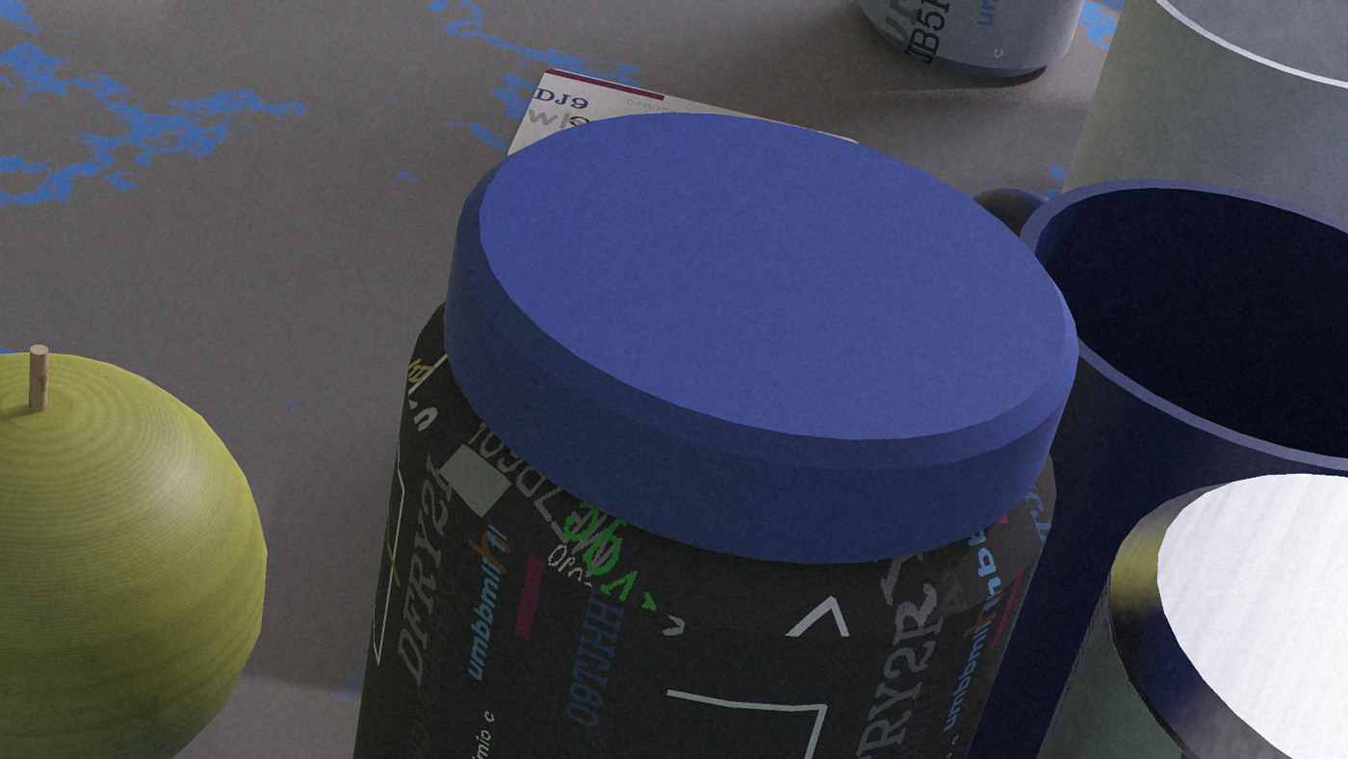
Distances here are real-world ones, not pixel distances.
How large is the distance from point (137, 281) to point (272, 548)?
3.55 inches

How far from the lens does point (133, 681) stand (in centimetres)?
30.1

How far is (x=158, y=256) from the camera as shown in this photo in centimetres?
46.2

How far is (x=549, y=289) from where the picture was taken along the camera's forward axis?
20.7 cm

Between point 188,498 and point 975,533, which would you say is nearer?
point 975,533

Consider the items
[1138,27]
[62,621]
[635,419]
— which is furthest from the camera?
[1138,27]

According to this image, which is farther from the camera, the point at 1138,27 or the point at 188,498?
the point at 1138,27

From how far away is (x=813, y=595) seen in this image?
20.3 cm

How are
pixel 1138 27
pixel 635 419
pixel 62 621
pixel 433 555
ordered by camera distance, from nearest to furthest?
1. pixel 635 419
2. pixel 433 555
3. pixel 62 621
4. pixel 1138 27

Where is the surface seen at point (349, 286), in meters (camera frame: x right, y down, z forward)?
(-0.071, -0.020, 0.466)

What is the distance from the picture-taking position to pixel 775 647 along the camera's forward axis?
203 millimetres

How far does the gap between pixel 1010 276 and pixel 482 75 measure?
0.352m

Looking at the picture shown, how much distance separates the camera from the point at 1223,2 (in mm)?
534

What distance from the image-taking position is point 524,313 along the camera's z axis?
0.203 metres

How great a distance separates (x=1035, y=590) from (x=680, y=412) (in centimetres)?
15.0

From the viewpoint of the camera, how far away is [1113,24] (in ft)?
2.194

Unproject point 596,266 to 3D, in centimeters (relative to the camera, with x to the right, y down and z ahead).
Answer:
(-0.8, -1.1, 21.2)

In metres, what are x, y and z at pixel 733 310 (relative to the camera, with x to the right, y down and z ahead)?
(0.006, -0.007, 0.210)

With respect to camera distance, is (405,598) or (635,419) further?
(405,598)

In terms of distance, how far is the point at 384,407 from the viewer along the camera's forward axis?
17.02 inches

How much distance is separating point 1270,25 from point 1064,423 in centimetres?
25.7

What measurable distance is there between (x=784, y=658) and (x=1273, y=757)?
49mm

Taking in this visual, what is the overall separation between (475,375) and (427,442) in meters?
0.011
